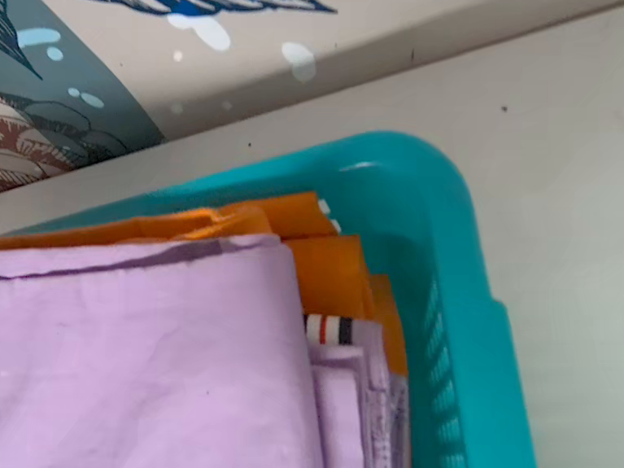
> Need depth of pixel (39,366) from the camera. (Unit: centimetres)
around 19.1 cm
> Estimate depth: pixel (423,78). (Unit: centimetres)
around 33.4 cm
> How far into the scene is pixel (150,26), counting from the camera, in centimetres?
around 31.4 cm
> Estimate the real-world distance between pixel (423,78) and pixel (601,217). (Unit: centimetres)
around 11.6 cm
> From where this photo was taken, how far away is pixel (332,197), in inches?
around 8.9 in
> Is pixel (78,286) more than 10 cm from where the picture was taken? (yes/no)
yes
